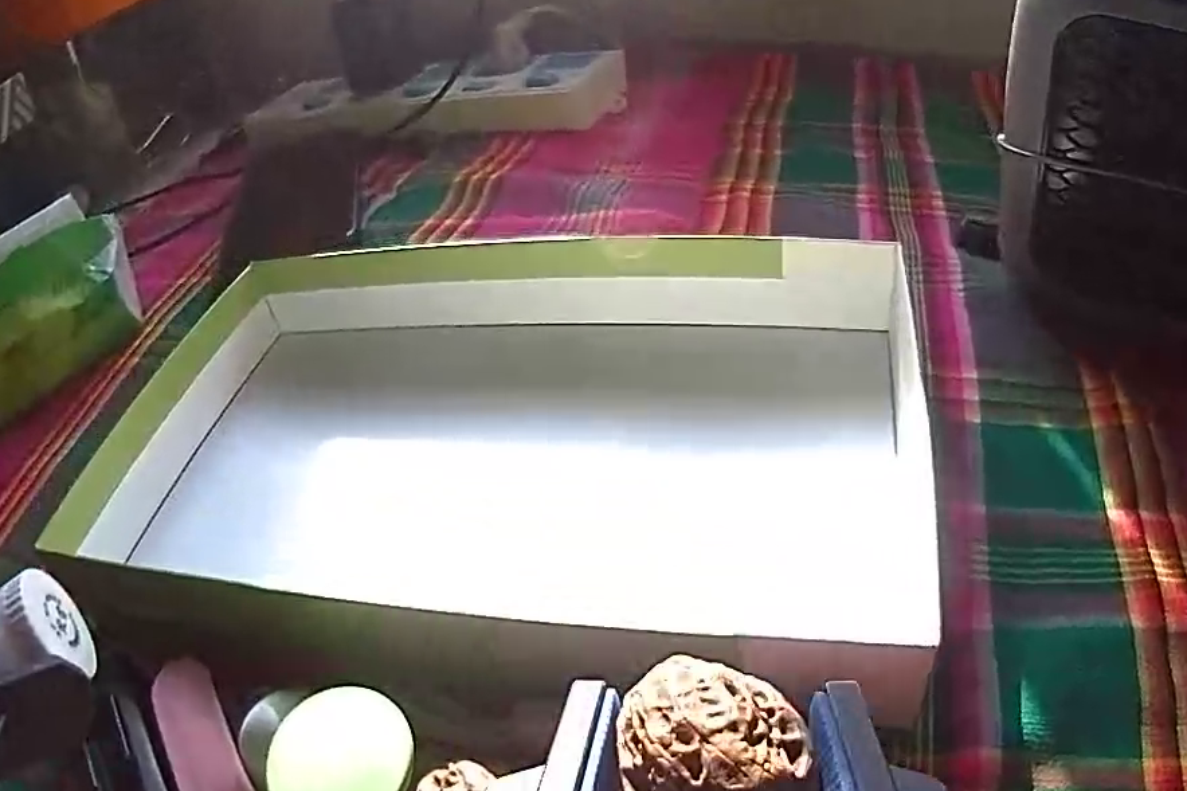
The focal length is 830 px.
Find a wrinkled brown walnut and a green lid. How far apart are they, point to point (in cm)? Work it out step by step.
Wrinkled brown walnut: at (715, 752), depth: about 10.1 cm
Green lid: at (343, 752), depth: about 14.7 cm
Difference across the image: about 7.5 cm
Depth difference = 14.7 - 10.1 = 4.6 cm
Distance = sqrt(difference across the image^2 + depth difference^2) = sqrt(7.5^2 + 4.6^2) = 8.8 cm
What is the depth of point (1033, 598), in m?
0.196
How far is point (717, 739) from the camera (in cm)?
10.2
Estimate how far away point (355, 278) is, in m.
0.278
